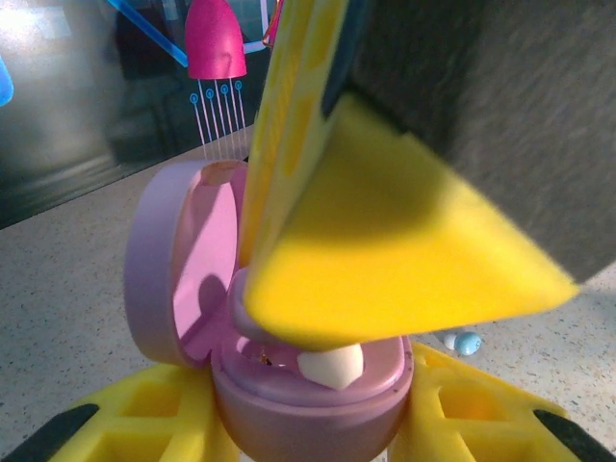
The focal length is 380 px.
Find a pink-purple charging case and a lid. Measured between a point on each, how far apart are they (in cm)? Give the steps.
Pink-purple charging case: at (187, 317), depth ≈ 7.5 cm
Lid: at (176, 204), depth ≈ 5.9 cm
Offset in the image plane ≈ 2.2 cm
Depth offset = 7.5 - 5.9 = 1.6 cm
Distance = sqrt(offset in the image plane^2 + depth offset^2) = sqrt(2.2^2 + 1.6^2) = 2.7 cm
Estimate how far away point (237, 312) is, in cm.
6.7
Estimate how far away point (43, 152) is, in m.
0.499
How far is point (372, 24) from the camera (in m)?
0.028
